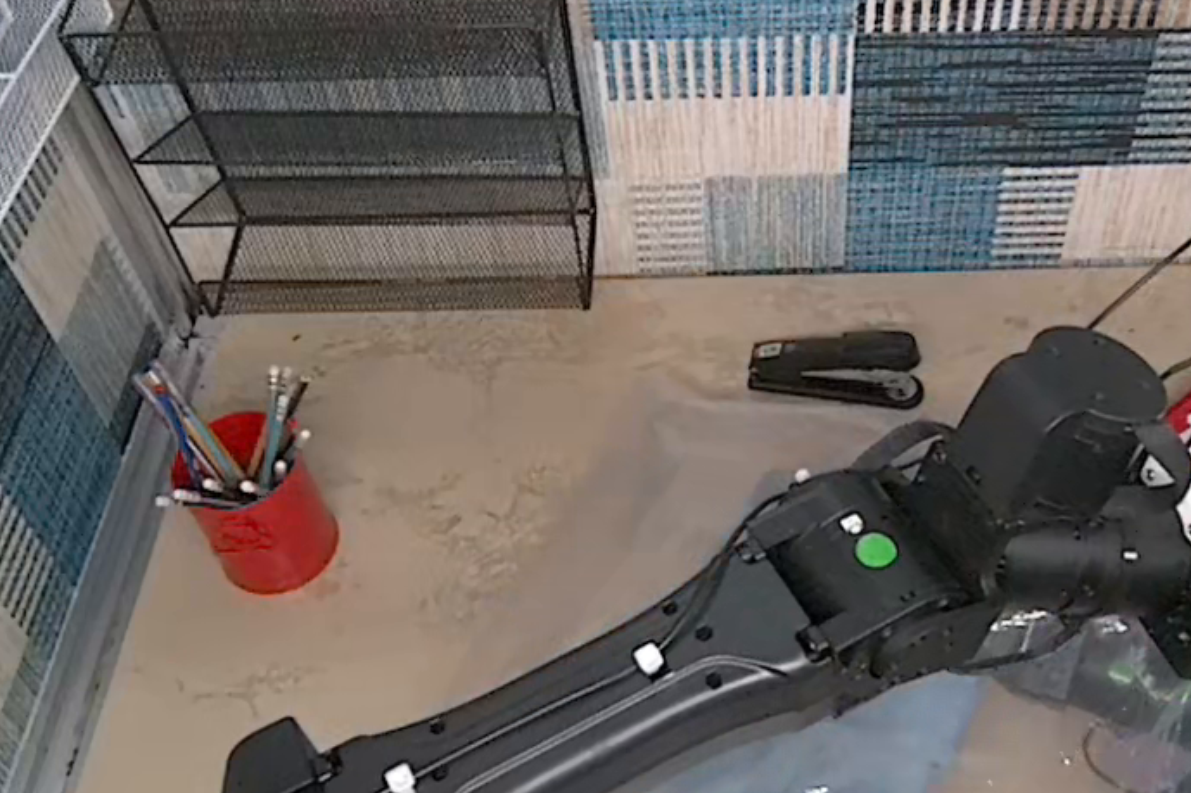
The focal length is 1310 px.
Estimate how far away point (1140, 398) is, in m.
0.50
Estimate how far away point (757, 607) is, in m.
0.49
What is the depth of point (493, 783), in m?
0.45
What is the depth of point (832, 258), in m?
1.25
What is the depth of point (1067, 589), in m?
0.55
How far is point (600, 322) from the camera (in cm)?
121.9
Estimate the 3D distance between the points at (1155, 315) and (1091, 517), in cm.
73.5
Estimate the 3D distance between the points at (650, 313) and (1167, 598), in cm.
72.3
